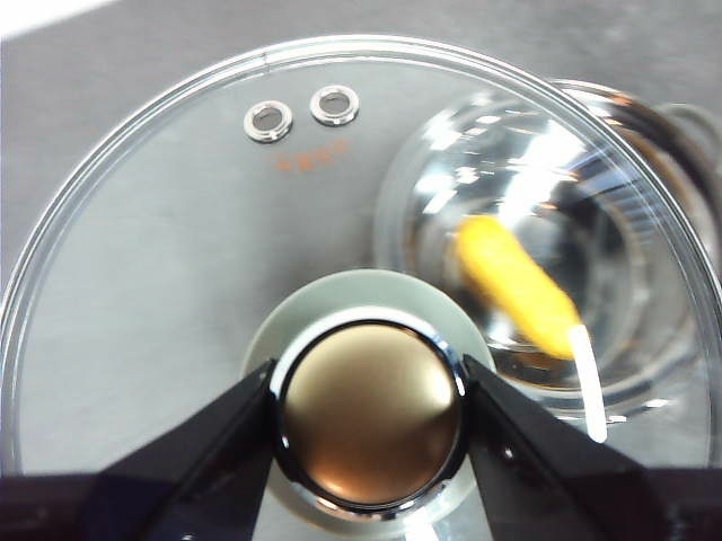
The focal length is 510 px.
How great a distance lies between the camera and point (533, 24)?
56.3cm

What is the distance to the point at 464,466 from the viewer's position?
12.4 cm

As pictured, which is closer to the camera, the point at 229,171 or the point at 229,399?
the point at 229,399

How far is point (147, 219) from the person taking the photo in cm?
51.8

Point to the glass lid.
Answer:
(168, 224)

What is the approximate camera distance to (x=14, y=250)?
0.514 metres

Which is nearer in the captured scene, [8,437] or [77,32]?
[8,437]

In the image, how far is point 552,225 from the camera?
431 mm

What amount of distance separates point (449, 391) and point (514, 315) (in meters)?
0.276

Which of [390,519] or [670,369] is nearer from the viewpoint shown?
[390,519]

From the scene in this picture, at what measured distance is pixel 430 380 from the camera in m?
0.112

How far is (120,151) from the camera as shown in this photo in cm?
20.3

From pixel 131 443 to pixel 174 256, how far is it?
17.5cm

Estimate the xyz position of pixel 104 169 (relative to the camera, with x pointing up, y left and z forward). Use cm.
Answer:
(3.9, 10.3, 20.0)

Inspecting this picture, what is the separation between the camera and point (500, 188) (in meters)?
0.426

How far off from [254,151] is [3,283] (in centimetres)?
27.6

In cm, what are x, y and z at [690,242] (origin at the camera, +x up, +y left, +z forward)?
(1.1, -12.7, 20.3)

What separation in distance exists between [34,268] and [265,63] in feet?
0.438
